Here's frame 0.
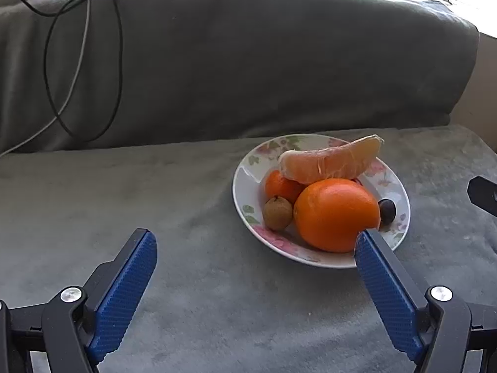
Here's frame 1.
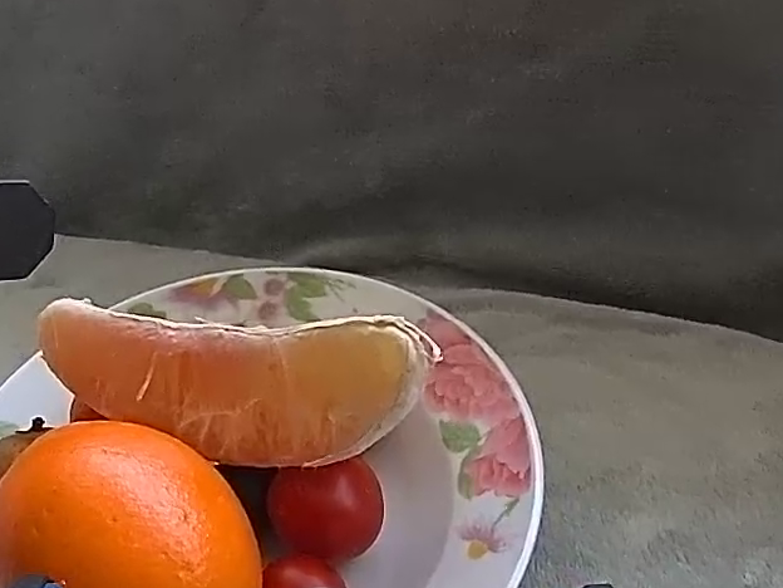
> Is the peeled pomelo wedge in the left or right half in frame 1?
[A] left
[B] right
A
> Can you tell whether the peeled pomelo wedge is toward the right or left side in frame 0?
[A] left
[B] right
B
